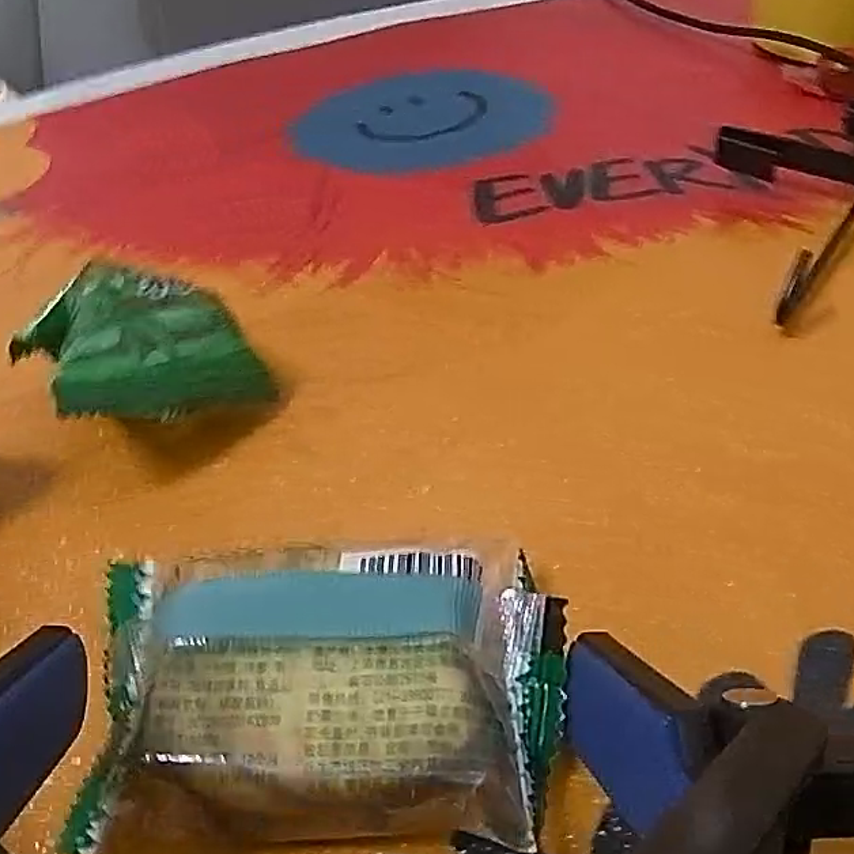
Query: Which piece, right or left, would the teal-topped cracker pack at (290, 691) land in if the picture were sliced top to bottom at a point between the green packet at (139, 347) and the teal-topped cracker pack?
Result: Right
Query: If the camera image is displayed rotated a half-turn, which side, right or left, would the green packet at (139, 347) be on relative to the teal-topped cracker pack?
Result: Right
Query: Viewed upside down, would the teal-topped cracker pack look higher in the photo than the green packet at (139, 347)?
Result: Yes
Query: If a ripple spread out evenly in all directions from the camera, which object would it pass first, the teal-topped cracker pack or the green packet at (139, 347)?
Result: The teal-topped cracker pack
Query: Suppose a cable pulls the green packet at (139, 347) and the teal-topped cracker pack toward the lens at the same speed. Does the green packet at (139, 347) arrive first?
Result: No
